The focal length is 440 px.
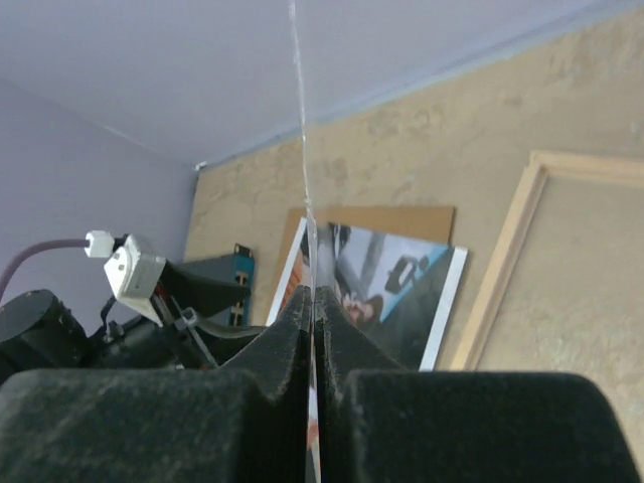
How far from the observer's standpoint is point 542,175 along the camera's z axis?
488 millimetres

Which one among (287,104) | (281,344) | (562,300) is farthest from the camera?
(287,104)

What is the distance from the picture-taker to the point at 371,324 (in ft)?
1.892

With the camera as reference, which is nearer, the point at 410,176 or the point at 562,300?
the point at 562,300

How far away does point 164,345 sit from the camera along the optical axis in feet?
1.272

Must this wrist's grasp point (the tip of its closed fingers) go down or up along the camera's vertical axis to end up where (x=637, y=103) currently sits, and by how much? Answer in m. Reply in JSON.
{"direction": "up", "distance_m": 0.158}

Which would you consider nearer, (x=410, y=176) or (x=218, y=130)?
(x=410, y=176)

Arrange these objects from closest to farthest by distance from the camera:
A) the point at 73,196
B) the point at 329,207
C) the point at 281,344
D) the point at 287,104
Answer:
1. the point at 281,344
2. the point at 329,207
3. the point at 287,104
4. the point at 73,196

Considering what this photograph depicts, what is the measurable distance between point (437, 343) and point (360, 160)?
305 mm

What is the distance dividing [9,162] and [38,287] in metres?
0.229

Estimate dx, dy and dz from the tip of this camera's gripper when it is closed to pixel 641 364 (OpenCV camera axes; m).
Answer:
(0.286, 0.092, 0.234)

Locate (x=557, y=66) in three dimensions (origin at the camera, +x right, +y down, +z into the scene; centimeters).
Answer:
(27.5, -20.4, 51.1)

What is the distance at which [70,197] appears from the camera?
0.842 meters

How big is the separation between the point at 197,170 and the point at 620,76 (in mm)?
825

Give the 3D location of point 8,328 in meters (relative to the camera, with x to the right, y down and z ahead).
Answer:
(-0.242, 0.067, 0.330)

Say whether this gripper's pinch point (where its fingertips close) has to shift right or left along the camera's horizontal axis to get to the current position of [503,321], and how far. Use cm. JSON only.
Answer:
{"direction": "right", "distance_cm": 20.0}

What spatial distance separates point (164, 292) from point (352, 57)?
16.83 inches

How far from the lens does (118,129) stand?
2.971ft

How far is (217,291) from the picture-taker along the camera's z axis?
0.482 meters

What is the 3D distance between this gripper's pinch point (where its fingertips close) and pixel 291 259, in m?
0.568

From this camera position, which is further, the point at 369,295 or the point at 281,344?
the point at 369,295

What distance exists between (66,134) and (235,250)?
425mm

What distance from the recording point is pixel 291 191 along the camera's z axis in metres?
0.768

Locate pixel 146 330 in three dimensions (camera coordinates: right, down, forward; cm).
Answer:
(-15.7, 8.0, 38.7)

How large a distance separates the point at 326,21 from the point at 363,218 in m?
0.269

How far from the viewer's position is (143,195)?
95.7 centimetres

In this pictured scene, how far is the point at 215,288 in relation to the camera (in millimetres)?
478
